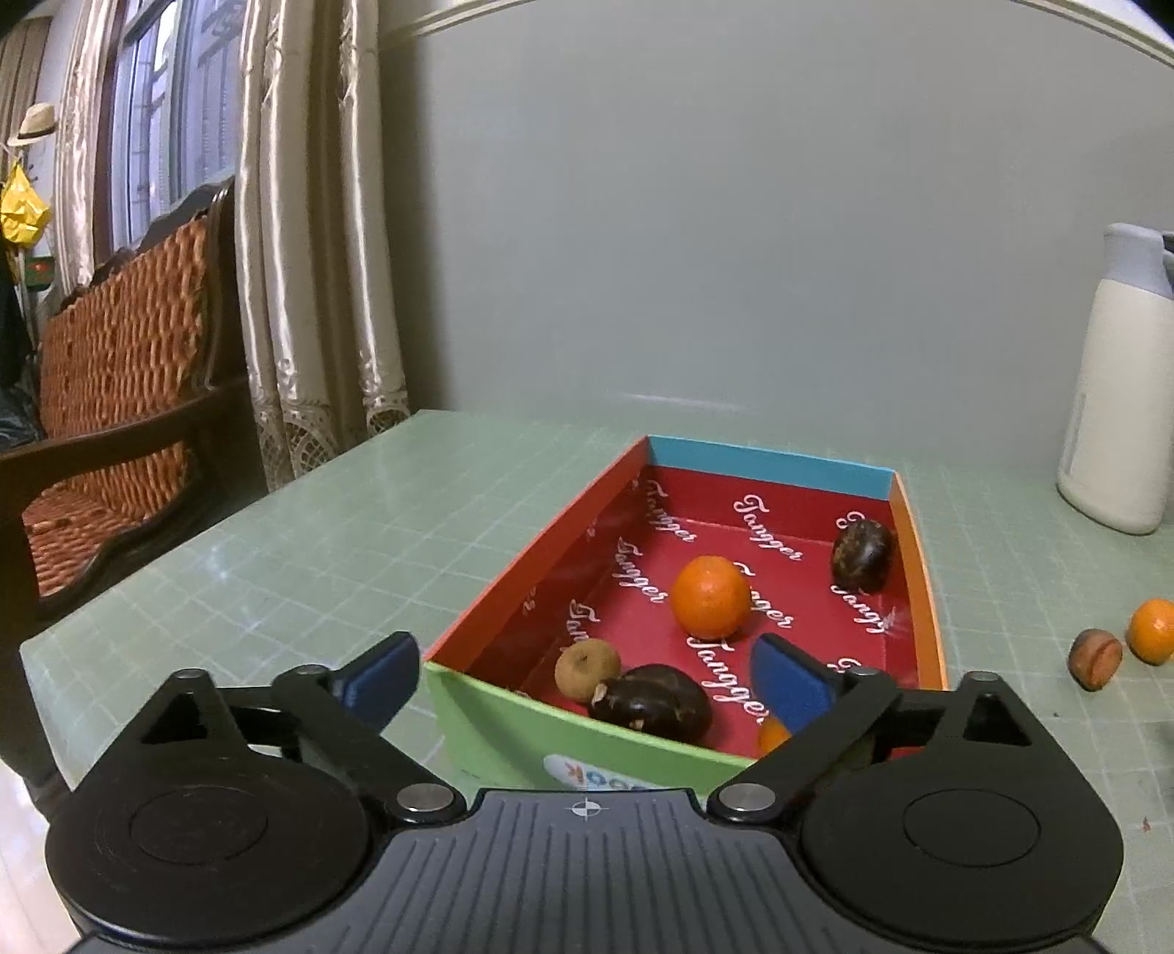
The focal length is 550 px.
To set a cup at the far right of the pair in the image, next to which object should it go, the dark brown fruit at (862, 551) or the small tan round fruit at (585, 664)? the dark brown fruit
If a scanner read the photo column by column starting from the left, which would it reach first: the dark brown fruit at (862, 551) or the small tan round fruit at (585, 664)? the small tan round fruit
